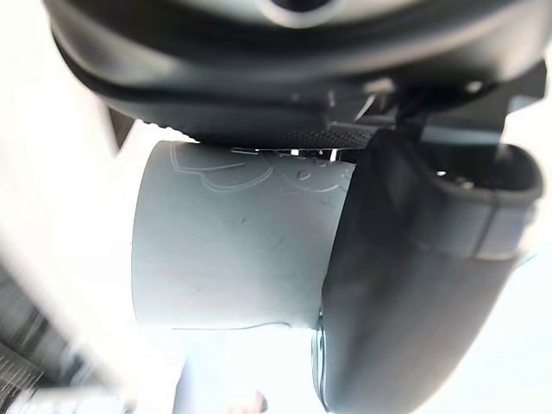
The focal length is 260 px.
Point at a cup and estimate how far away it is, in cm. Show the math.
Position in the image: (234, 250)
Edges: (226, 326), (248, 155)
Size in pixels = √((248 − 226)² + (326 − 155)²) = 172 px
Actual size ≈ 5.4 cm
Distance from the camera = focal length × actual size ÷ size in pixels = 260 × 5.4 ÷ 172 = 8.2 cm
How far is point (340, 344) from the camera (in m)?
0.069
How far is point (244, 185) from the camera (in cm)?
8.0
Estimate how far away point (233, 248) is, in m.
0.075
